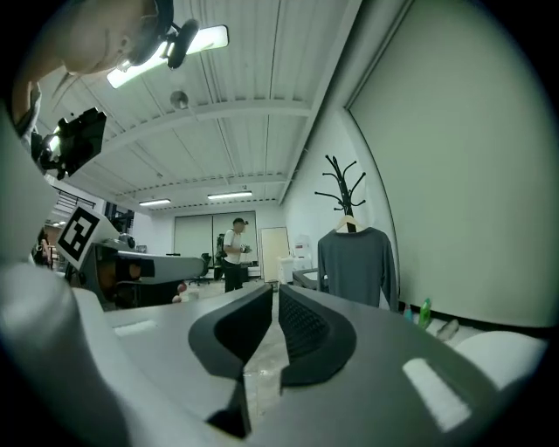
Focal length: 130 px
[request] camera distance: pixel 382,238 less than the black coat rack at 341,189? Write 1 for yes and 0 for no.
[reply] 1
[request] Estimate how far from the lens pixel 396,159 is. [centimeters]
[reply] 81.2 centimeters or so.
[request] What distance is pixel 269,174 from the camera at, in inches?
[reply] 132.5 inches or so.
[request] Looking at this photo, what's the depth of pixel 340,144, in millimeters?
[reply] 1274 millimeters.
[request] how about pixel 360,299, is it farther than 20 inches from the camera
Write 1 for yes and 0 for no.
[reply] 1
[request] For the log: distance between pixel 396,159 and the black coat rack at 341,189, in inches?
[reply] The distance is about 22.7 inches.
